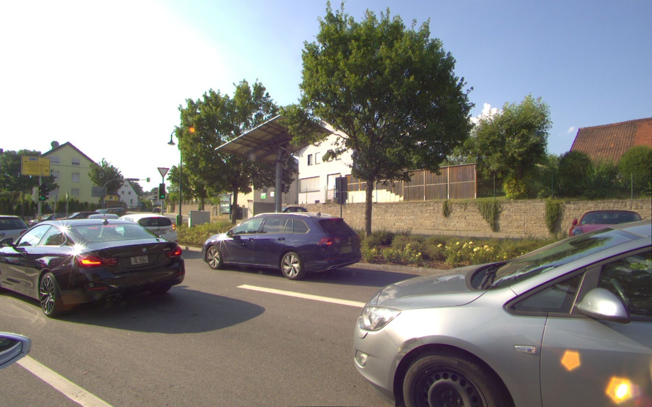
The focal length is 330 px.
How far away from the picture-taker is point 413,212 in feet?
83.5

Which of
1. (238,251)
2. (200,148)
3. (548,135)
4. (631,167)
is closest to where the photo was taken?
(238,251)

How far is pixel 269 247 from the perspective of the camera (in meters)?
7.79

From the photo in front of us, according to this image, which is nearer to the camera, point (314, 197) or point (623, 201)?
point (623, 201)

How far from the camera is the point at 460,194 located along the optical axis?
2499 cm

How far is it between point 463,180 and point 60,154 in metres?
66.4

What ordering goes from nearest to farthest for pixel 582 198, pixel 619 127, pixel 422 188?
pixel 582 198
pixel 422 188
pixel 619 127

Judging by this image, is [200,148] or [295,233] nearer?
[295,233]

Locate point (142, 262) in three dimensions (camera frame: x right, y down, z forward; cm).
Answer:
(-284, 78, 513)

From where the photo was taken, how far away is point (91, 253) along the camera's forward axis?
4689mm

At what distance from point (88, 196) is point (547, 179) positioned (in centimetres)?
6992

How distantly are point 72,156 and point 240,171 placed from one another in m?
58.0

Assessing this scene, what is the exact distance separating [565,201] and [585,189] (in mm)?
1615

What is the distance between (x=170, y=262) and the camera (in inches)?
217

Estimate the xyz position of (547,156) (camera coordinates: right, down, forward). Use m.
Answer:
(13.07, -3.00, 19.69)

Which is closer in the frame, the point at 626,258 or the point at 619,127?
the point at 626,258

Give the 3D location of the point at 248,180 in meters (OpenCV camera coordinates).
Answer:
(-4.16, -1.51, 17.79)

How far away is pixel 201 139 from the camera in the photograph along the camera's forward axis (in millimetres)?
16574

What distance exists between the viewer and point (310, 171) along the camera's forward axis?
140 feet

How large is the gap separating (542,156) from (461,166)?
518cm

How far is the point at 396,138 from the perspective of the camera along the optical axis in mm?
10961

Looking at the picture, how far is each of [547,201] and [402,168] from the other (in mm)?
12597

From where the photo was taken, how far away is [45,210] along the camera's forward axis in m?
45.5
